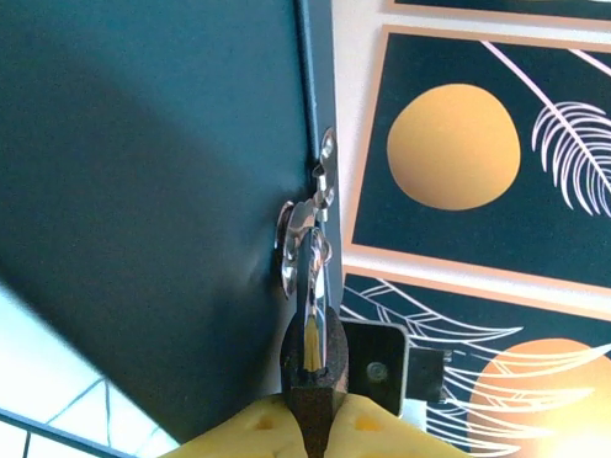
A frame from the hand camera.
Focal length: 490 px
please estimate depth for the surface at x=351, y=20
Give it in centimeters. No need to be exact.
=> The surface at x=351, y=20 sits about 72cm away.
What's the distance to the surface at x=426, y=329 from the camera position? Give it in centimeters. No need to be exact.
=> 66cm from the camera.
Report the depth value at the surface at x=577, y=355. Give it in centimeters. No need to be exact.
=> Maybe 62cm.
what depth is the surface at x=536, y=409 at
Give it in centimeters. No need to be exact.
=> Close to 63cm.
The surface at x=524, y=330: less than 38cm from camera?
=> nope
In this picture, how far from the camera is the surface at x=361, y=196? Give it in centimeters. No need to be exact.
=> It's roughly 69cm from the lens.
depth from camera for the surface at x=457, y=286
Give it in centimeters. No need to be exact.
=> Around 66cm.
